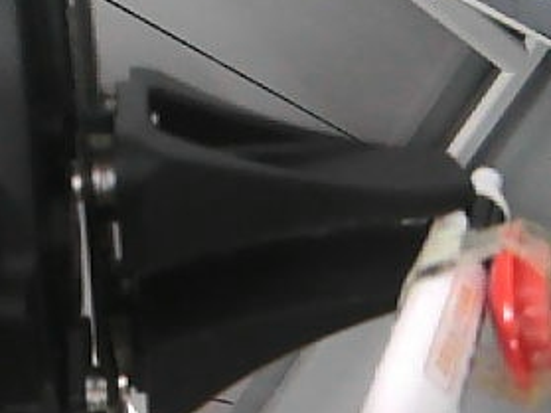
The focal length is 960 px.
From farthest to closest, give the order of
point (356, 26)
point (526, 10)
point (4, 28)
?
point (356, 26) > point (526, 10) > point (4, 28)

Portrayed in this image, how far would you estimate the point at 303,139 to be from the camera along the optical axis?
20.5 cm

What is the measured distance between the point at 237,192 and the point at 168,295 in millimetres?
27

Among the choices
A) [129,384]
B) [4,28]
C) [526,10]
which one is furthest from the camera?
[526,10]

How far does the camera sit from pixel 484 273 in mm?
164

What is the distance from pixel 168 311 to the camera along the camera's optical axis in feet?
0.608

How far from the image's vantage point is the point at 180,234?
6.93 inches

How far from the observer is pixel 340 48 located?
1.086m

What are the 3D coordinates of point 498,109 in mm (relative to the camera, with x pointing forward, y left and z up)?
(1240, -285, 123)

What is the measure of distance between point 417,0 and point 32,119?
3.079ft

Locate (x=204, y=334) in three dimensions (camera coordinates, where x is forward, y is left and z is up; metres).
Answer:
(0.185, 0.014, -0.025)

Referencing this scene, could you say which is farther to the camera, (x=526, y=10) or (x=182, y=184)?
(x=526, y=10)

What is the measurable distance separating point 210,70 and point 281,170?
85.3 cm

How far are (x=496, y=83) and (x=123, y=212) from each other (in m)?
1.107

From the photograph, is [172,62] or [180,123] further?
[172,62]

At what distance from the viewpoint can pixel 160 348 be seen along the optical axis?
182 millimetres

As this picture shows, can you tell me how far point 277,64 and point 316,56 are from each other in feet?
0.158

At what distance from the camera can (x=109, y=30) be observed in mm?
940

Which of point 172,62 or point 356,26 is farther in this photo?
point 356,26

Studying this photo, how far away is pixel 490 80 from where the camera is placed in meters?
1.230

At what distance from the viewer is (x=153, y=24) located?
95.8 centimetres

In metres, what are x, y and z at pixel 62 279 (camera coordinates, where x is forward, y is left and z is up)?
(0.176, 0.039, -0.013)

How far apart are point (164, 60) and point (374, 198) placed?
82.4cm
